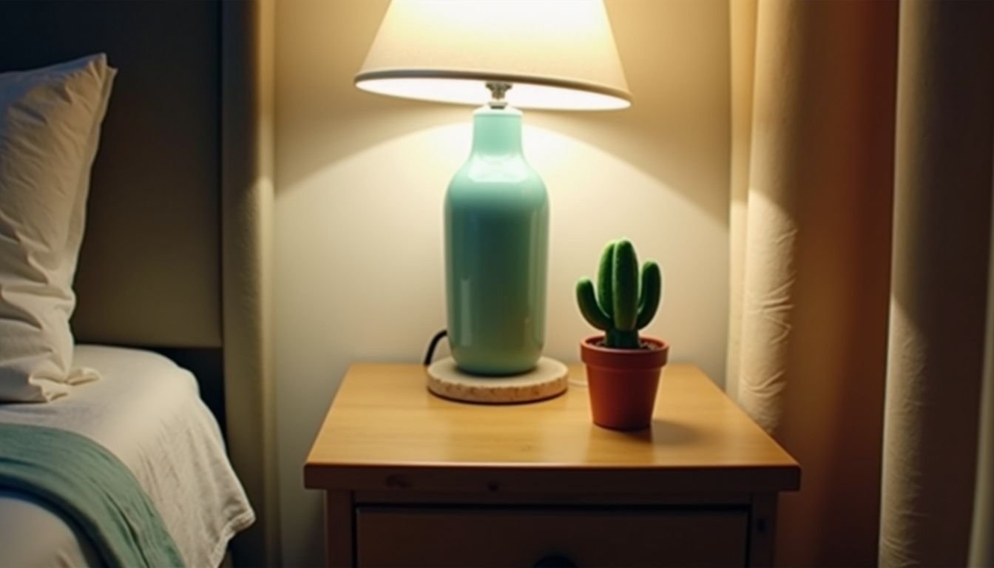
1. How long is the mint green ceramic lamp base seen at (x=495, y=253) from one end to the other? No need to be exact.
approx. 0.3m
2. Depth of the mint green ceramic lamp base seen at (x=495, y=253) from the viewer? No need to be exact.
approx. 1.4m
3. Could a parallel gripper set to 0.06m close around the terracotta pot?
nope
4. Am I right that the green cactus seen at (x=620, y=296) is wider than 0.063m?
yep
5. Jaw opening for the mint green ceramic lamp base seen at (x=495, y=253)? No need to be exact.
approx. 0.1m
